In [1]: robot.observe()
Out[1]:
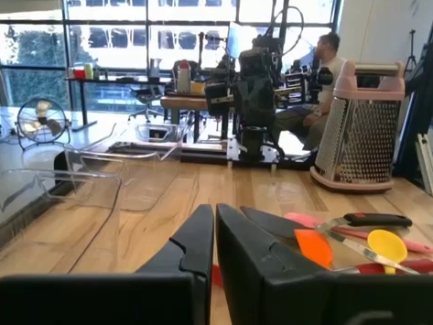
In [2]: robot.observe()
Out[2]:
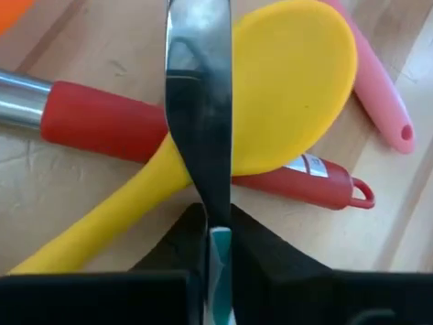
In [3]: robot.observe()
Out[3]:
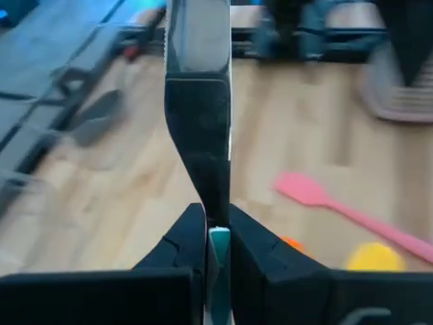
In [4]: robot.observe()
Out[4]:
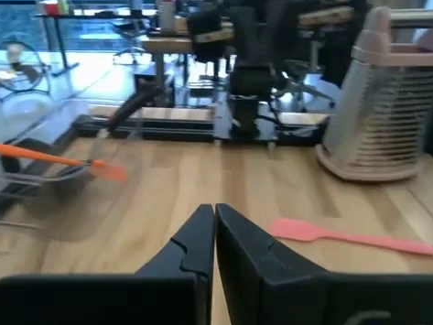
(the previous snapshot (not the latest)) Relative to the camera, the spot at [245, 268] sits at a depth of 0.2 feet.
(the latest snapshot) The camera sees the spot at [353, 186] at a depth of 1.7 feet.
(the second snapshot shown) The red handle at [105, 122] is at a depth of 0.3 feet.
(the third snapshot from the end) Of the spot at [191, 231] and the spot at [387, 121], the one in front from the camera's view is the spot at [191, 231].
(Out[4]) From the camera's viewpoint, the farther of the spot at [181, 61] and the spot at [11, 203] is the spot at [181, 61].
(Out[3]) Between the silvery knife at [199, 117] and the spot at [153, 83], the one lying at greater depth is the spot at [153, 83].
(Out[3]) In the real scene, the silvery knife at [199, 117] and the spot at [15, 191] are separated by 1.7 feet, point to point.
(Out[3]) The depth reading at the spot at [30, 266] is 1.3 feet.
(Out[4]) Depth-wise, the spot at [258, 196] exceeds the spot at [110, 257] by 0.4 feet.
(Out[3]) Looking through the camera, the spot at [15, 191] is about 1.5 feet away.
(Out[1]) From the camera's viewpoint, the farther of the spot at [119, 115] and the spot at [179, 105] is the spot at [119, 115].
